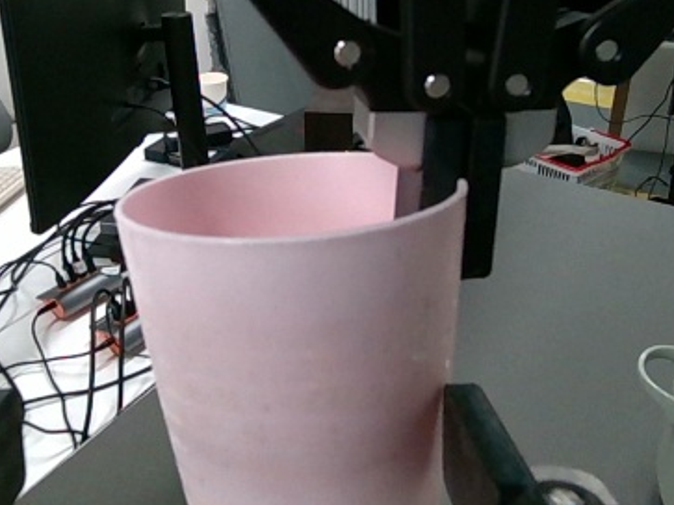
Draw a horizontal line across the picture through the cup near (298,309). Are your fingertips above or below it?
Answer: below
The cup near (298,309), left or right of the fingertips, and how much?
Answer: right 1.3 cm
